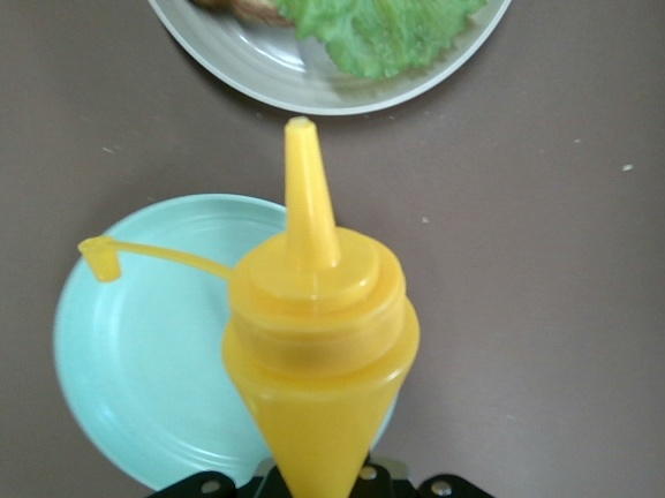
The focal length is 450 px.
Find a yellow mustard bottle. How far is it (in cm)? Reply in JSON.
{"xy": [320, 340], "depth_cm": 9.7}
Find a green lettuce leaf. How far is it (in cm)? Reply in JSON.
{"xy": [375, 39], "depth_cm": 21.9}
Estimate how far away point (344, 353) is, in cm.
9.9
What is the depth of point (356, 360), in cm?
10.1
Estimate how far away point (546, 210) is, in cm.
27.2
